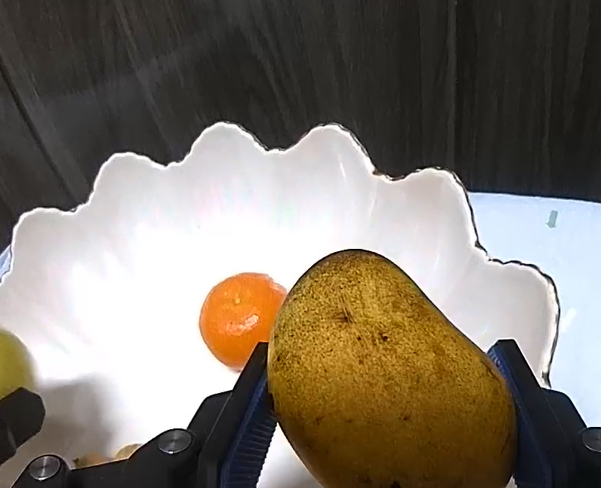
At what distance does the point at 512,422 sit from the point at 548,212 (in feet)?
0.661

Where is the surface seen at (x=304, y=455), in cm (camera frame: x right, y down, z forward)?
(0.0, 4.5, 9.3)

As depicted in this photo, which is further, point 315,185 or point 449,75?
point 449,75

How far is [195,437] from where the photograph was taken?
0.082 meters

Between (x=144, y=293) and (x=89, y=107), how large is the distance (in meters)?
0.216

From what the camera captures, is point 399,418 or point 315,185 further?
point 315,185

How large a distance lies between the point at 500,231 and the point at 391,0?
0.290 meters

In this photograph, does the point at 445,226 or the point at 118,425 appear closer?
the point at 445,226

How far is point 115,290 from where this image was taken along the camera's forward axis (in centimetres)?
24.4

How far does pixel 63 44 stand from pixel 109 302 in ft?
0.746

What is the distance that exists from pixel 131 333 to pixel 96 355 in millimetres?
25

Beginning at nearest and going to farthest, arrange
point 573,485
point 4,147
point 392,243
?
point 573,485, point 392,243, point 4,147

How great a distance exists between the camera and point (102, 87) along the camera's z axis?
1.188ft

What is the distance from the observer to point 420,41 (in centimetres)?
45.6

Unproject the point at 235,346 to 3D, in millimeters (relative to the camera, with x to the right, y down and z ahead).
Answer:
(-29, 44, 197)

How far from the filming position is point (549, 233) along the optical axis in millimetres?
236

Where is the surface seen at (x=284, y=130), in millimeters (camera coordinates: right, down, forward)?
(-18, -116, 468)

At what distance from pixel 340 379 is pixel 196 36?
14.13 inches

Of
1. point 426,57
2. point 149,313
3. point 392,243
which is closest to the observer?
point 392,243

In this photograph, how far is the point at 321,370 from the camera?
0.094m

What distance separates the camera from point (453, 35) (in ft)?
1.520

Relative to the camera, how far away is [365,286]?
0.108 meters

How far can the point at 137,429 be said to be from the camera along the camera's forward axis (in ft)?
0.681
